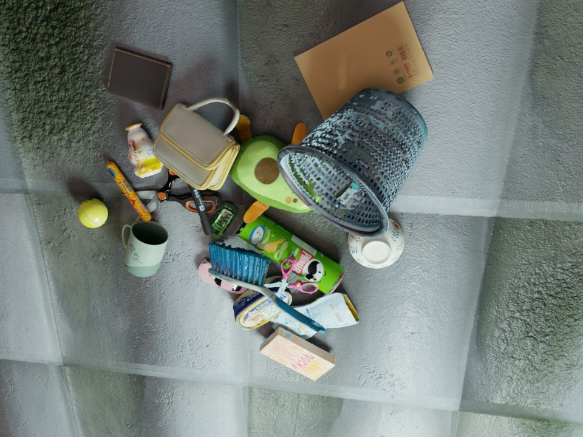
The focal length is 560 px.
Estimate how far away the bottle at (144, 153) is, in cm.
114.8
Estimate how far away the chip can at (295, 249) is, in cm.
117.2
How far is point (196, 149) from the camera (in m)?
1.044
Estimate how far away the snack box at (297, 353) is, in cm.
128.8
